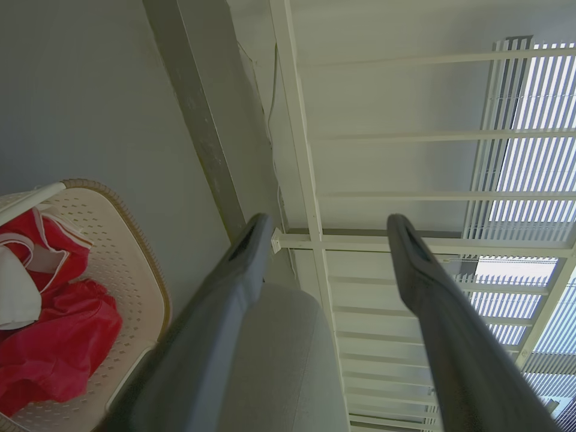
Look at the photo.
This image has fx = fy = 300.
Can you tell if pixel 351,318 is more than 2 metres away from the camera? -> no
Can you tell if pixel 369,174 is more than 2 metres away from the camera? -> no
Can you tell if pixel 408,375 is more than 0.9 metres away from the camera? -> yes
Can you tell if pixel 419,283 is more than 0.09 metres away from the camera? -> no
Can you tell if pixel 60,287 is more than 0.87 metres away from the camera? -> no
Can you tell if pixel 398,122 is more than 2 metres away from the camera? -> no
